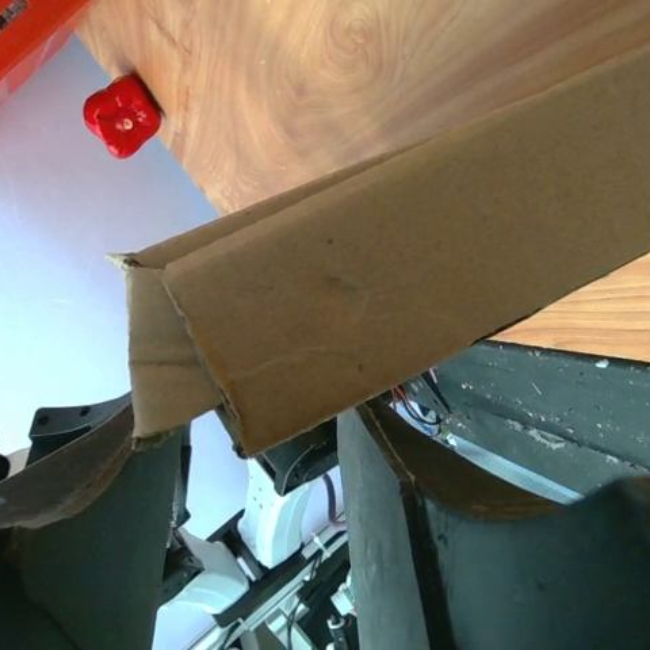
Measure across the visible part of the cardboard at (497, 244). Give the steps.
True span ≈ 3.5 cm
Edges: (451, 131), (527, 316)
Span in the image = √((527 - 451)² + (316 - 131)²) = 200 px
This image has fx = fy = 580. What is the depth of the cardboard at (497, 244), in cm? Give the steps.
Distance from the camera = focal length × true span / span in the image = 580 × 3.5 / 200 = 10.2 cm
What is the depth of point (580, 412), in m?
0.288
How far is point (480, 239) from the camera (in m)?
0.098
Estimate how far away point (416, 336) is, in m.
0.099
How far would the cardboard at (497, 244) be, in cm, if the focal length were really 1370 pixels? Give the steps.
Distance from the camera = focal length × true span / span in the image = 1370 × 3.5 / 200 = 24.0 cm
